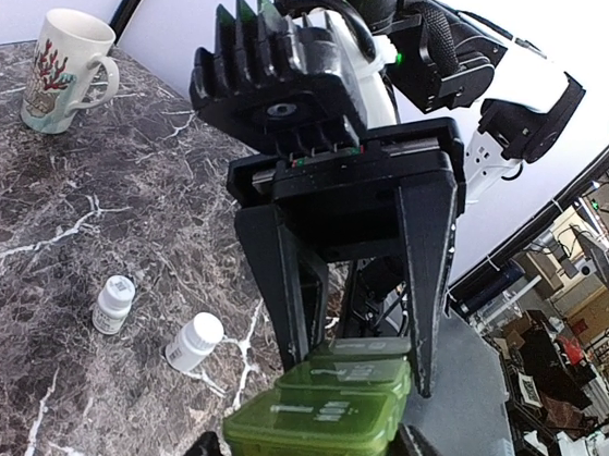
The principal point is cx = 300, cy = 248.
<question>Could you estimate how far the small white bottle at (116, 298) is from the gripper's fingertips in each direction? Please give signed x, y, z in m, where the axes are x right, y up, z backward.</question>
<answer>(-0.147, 0.015, -0.173)</answer>
<question>If the gripper's fingertips are the origin and the axes are the camera's (x right, y up, z backward), what are the cream mug's coordinates in m?</question>
<answer>(-0.242, 0.272, -0.211)</answer>
